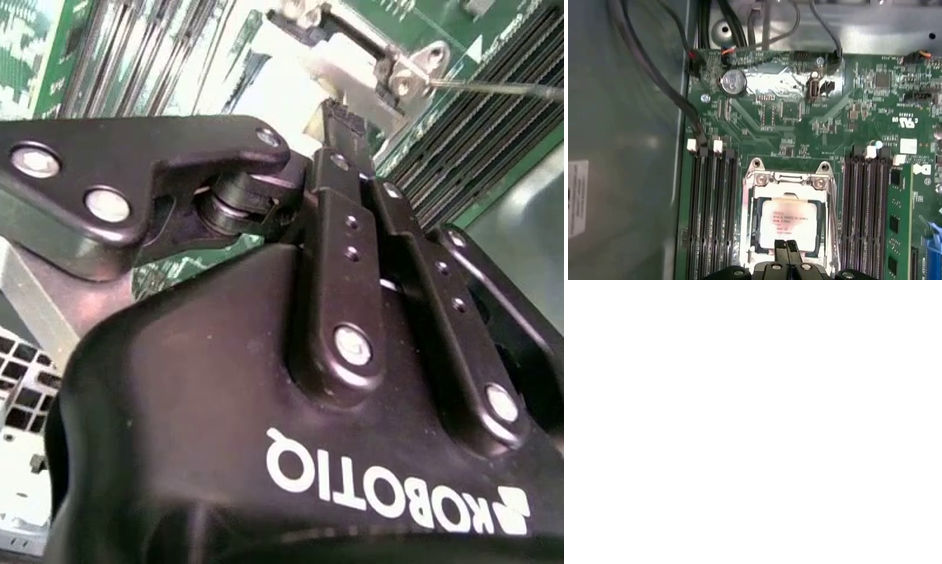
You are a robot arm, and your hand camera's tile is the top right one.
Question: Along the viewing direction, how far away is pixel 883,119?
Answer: 7.4 inches.

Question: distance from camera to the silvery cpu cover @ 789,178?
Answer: 7.3 inches.

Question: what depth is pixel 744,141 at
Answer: 7.6 inches.

